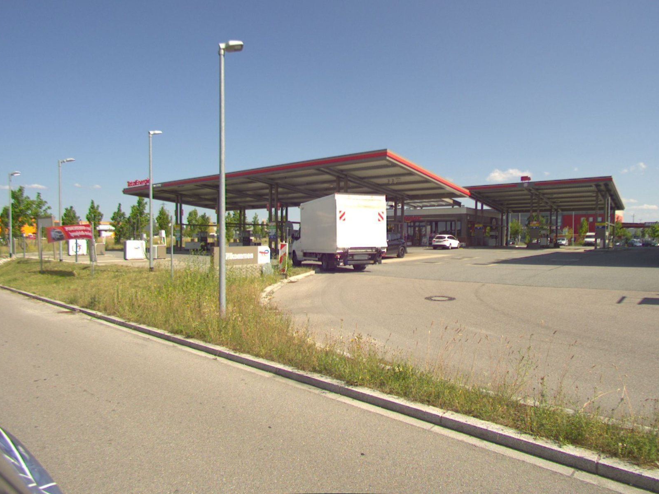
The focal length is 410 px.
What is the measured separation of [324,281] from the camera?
15.0 metres

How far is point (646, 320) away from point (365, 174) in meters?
22.2

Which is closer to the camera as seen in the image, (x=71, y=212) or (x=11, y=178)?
(x=11, y=178)

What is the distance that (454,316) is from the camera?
8495 mm

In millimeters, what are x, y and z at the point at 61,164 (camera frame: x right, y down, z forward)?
(-13135, -3936, 20529)

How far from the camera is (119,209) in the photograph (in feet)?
194

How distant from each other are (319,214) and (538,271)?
9.87 m

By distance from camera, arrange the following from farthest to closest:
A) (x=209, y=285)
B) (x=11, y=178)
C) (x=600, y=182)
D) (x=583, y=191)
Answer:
(x=583, y=191) > (x=600, y=182) > (x=11, y=178) > (x=209, y=285)

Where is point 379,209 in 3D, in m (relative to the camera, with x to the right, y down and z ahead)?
(2.07, -1.48, 16.84)

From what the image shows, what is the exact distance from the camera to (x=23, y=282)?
18015 mm

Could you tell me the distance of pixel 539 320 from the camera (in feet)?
25.3

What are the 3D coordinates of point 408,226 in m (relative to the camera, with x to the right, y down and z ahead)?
(9.81, -2.50, 50.72)

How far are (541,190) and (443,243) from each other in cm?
1189

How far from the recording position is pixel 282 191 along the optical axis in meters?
37.1

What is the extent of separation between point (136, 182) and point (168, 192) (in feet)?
10.5

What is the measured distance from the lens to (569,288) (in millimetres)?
11879

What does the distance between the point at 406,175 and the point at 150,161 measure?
17441mm

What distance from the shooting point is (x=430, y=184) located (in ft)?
96.1

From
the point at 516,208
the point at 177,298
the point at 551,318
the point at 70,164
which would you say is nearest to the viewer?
the point at 551,318

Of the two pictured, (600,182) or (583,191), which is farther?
(583,191)

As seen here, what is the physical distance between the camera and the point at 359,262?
1706 centimetres

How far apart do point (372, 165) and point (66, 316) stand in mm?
19587
